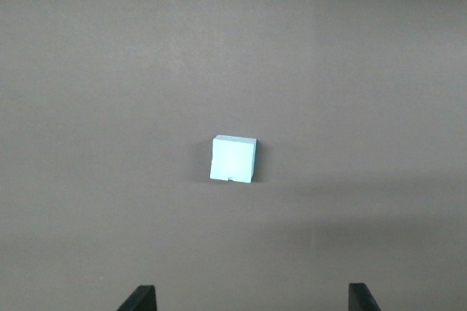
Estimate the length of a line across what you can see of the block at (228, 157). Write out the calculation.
Physical size ≈ 5.9 cm
Edges: (213, 156), (253, 160)
Size in pixels = sqrt((253 - 213)^2 + (160 - 156)^2) = 40 px
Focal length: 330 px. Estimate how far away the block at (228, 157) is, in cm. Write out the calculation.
Depth = focal length * physical size / size in pixels = 330 * 5.9 / 40 = 48.7 cm
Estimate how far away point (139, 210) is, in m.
0.561
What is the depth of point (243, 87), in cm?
51.9
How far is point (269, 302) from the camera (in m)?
0.606
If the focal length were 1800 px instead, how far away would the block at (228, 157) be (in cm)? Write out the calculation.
Depth = focal length * physical size / size in pixels = 1800 * 5.9 / 40 = 265.5 cm
